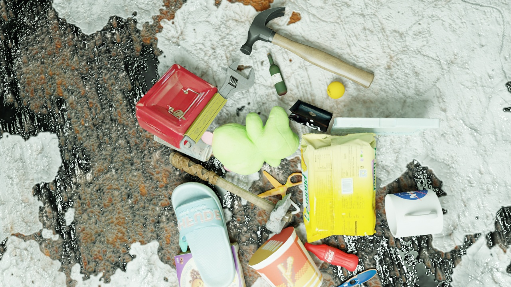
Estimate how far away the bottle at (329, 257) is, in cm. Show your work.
Edges: (304, 244), (357, 264)
Real span ≈ 12.6 cm
Span in the image = √((357 - 304)² + (264 - 244)²) = 57 px
Focal length ≈ 370 px
Distance = focal length · real span / span in the image = 370 · 12.6 / 57 = 81.8 cm
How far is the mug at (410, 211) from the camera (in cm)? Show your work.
Edges: (385, 212), (443, 213)
Real span ≈ 11.9 cm
Span in the image = √((443 - 385)² + (213 - 212)²) = 58 px
Distance = focal length · real span / span in the image = 370 · 11.9 / 58 = 75.9 cm
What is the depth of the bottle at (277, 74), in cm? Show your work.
Edges: (268, 53), (283, 95)
Real span ≈ 10.6 cm
Span in the image = √((283 - 268)² + (95 - 53)²) = 45 px
Distance = focal length · real span / span in the image = 370 · 10.6 / 45 = 87.2 cm
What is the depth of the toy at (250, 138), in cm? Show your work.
Edges: (212, 154), (289, 119)
Real span ≈ 18.5 cm
Span in the image = √((289 - 212)² + (154 - 119)²) = 85 px
Distance = focal length · real span / span in the image = 370 · 18.5 / 85 = 80.5 cm
